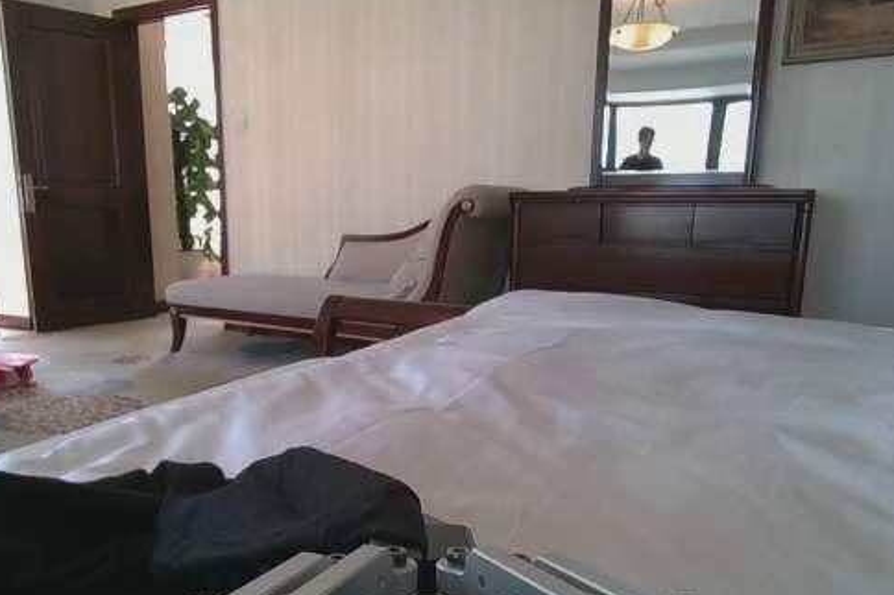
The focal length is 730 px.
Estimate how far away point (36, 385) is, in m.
3.31
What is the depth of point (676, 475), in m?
0.58
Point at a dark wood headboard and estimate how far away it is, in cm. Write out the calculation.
Location: (712, 246)
Edge pixels: (513, 228), (806, 253)
Apparent size = √((806 − 513)² + (253 − 228)²) = 294 px
Real size ≈ 113.3 cm
Depth = focal length × real size ÷ apparent size = 730 × 113.3 ÷ 294 = 281.3 cm
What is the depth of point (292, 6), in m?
4.10
